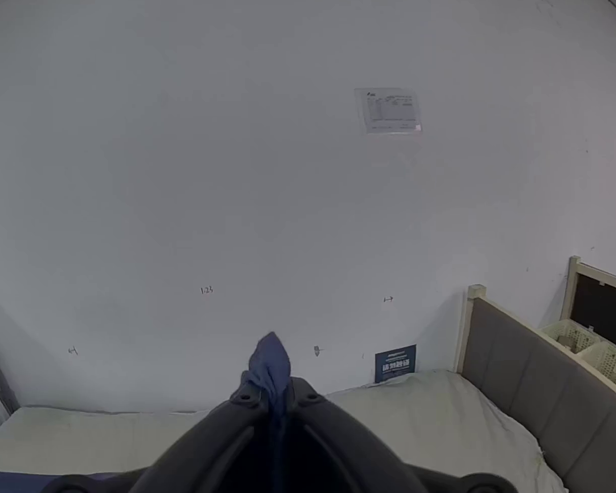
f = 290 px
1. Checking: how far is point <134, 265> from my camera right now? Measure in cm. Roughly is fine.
83 cm
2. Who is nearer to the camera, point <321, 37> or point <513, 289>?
point <321, 37>
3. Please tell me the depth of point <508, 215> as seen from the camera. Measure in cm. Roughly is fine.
103 cm
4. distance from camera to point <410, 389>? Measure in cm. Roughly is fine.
95 cm
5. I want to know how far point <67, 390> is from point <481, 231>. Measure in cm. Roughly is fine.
188 cm
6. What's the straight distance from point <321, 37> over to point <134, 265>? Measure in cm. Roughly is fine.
98 cm
